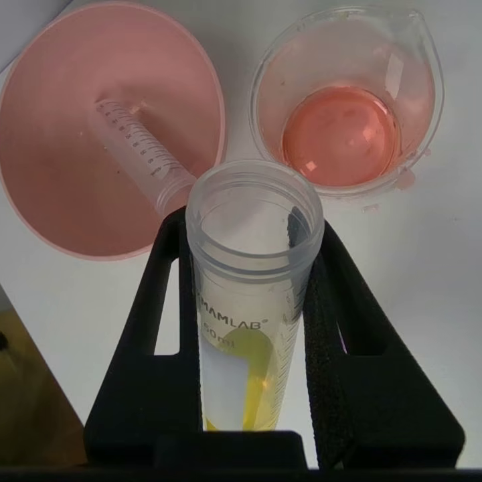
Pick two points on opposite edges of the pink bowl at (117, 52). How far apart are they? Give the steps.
Real span ~ 14.9 cm
Opposite edges: (25, 222), (185, 29)
Span in pixels = sqrt((185 - 25)**2 + (222 - 29)**2) = 251 px
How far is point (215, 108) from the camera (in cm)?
26.1
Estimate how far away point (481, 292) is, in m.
0.27
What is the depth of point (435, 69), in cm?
26.9
